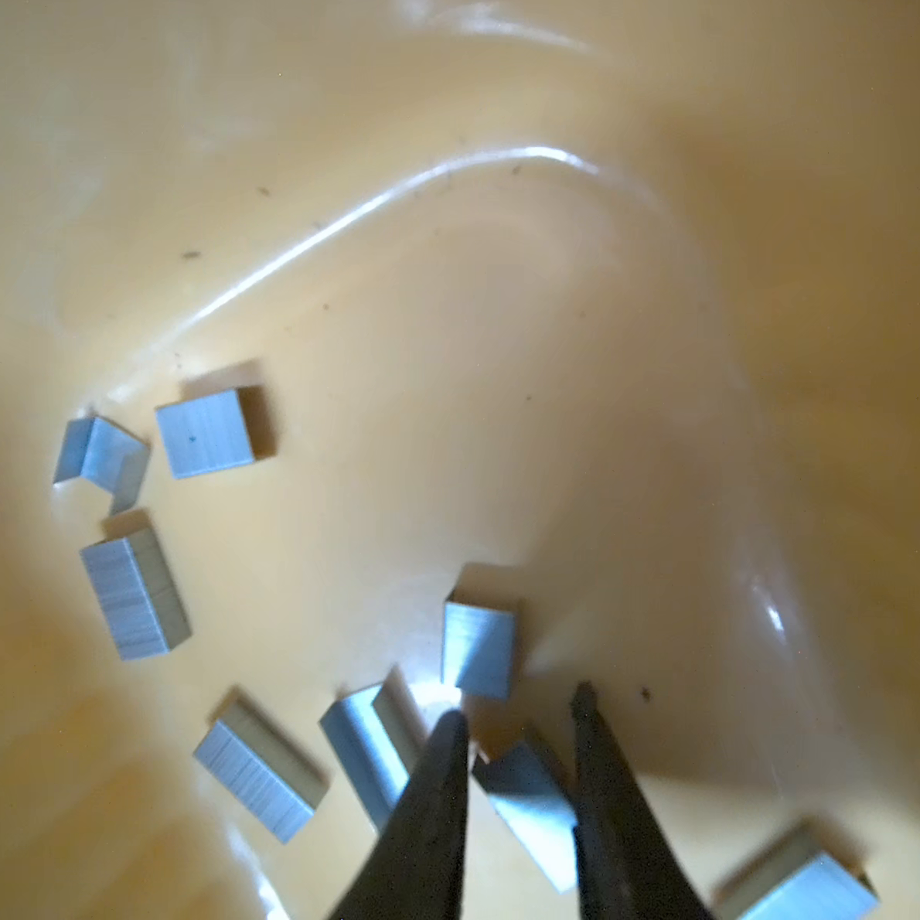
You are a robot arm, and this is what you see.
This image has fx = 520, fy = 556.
Query: side-to-side offset of the staples at (137,593) from fingertips
Give it in cm.
Result: Left 7.5cm.
Query: After a 3cm push forward along its pointing axis, is the end effector still shy of the staples at (137,593)?
Result: No.
Query: What is the vertical displacement of the staples at (137,593) from the gripper axis in the tool frame (cm)?
Result: Up 1.6cm.
Query: In the picture from the camera on the wrist, what's the up/down difference between the strip at (523,794) and the gripper's direction line (cm)?
Result: Down 0.6cm.
